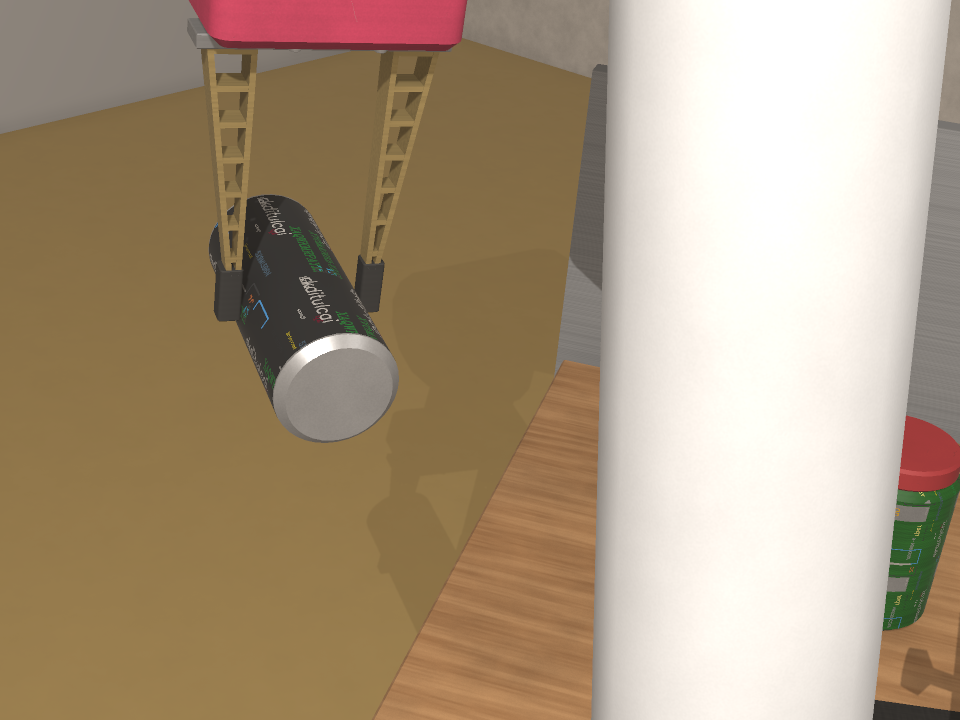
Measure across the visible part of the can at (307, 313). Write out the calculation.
Real size ≈ 5.1 cm
Edges: (247, 348), (352, 288)
Size in the image = √((352 - 247)² + (348 - 288)²) = 121 px
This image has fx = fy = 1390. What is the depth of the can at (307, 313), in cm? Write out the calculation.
Distance = focal length · real size / size in the image = 1390 · 5.1 / 121 = 58.6 cm
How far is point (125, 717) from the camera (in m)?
1.72
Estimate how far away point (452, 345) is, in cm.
264.5
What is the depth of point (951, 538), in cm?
101.5
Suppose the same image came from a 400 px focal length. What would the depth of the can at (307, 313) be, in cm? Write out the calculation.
Distance = focal length · real size / size in the image = 400 · 5.1 / 121 = 16.9 cm
